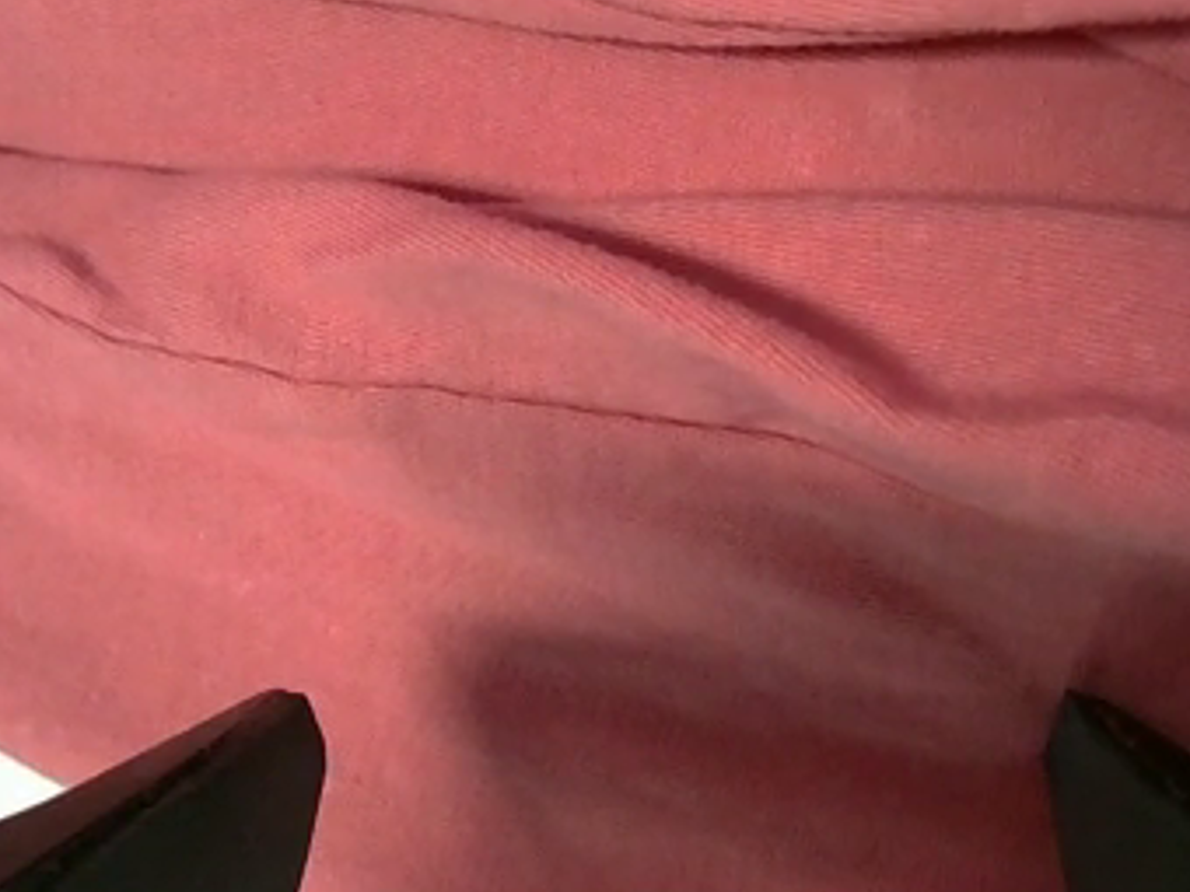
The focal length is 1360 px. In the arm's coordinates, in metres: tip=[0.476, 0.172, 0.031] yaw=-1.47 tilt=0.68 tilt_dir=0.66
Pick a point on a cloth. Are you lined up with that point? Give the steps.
Cloth: at (684, 264)
Spot straight below the gripper: (698, 704)
Error right in the picture ≈ 0.000 m
Error up in the picture ≈ 0.049 m
Picture right, in the arm's axes = (cos(yaw), sin(yaw)) = (cos(-1.47), sin(-1.47)) = (0.101, -0.995)
Picture up, in the arm's axes = (-sin(yaw), cos(yaw)) = (0.995, 0.101)
Move = error right * picture right + error up * picture up = 0.000 * (0.101, -0.995) + 0.049 * (0.995, 0.101) = (0.049, 0.005) m
New position = tip + move = (0.476, 0.172) + (0.049, 0.005) = (0.525, 0.177) m
Length of the move = sqrt(0.049^2 + 0.005^2) = 0.049 m
Lined up (within 0.02 m)? 0.049 >= 0.02, so no
